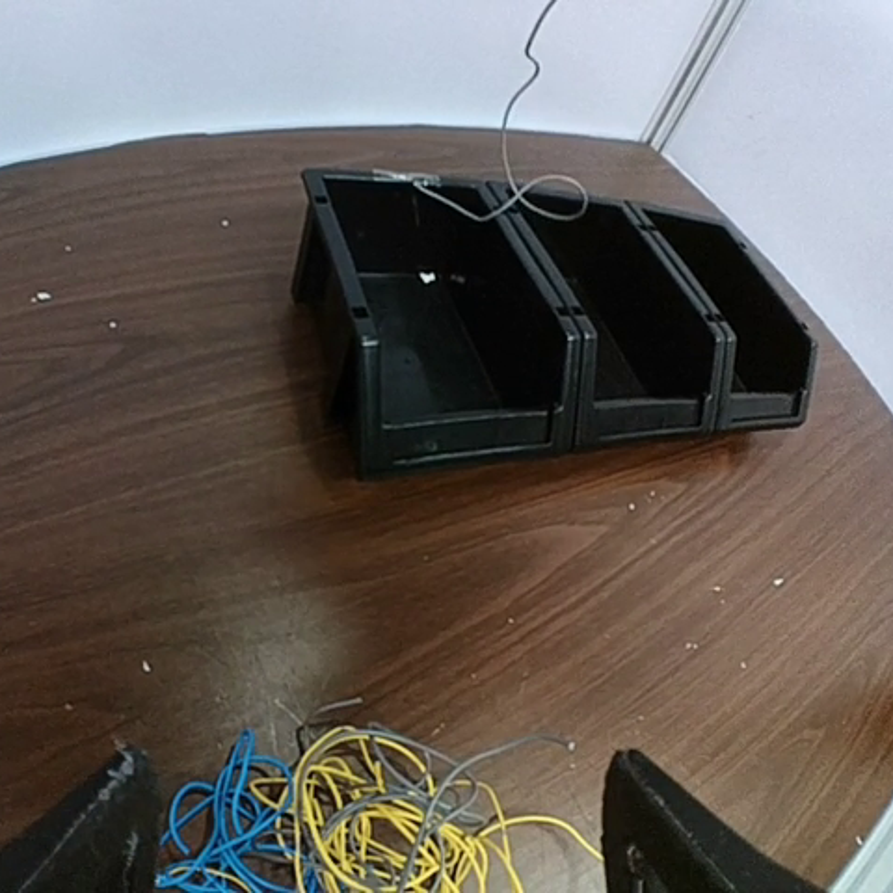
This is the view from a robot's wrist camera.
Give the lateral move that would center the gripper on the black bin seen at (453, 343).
About 4.5 cm to the right, I think.

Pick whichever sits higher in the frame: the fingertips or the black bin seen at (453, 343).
The black bin seen at (453, 343) is higher in the frame.

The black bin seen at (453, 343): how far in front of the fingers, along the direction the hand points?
32.7 cm along the approach axis.

